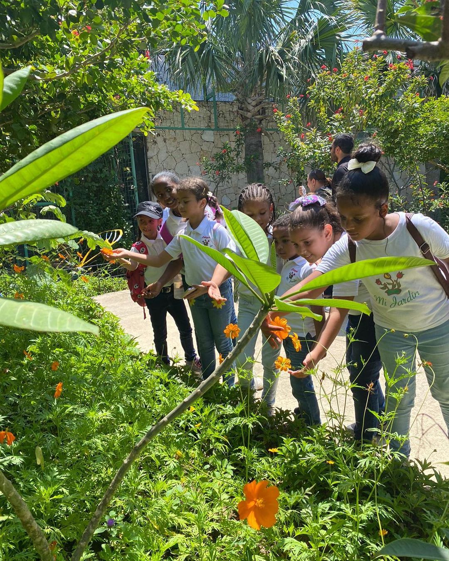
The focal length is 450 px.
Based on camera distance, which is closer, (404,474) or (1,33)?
(404,474)

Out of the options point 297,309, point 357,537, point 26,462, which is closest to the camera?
point 297,309

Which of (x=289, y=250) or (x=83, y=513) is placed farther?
(x=289, y=250)

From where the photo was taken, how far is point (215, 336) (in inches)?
119

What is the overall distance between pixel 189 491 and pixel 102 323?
59.6 inches

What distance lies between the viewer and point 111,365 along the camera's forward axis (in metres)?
2.14

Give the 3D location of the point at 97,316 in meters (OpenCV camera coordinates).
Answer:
(-0.85, 0.24, 2.99)

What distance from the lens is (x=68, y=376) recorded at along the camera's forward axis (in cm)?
196

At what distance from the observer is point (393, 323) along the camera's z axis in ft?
6.60

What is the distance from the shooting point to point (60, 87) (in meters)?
2.90

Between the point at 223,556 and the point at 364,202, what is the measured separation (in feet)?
4.41

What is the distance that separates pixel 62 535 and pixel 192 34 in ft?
9.48

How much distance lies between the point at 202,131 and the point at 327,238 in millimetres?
8657

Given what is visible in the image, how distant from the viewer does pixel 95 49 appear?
3021 mm

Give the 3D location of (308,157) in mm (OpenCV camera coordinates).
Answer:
(1269, -1868, 6762)

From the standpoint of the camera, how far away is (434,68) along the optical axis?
991 cm

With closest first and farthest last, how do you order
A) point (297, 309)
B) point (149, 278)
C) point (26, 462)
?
point (297, 309)
point (26, 462)
point (149, 278)

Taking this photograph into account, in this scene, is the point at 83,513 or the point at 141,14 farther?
the point at 141,14

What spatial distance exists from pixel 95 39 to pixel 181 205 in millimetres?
1033

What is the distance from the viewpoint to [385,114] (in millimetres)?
6332

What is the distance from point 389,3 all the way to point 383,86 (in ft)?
4.51

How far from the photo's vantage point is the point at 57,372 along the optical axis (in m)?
1.99

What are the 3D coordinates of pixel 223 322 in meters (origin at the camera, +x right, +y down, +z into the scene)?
(-0.01, 0.28, 2.91)
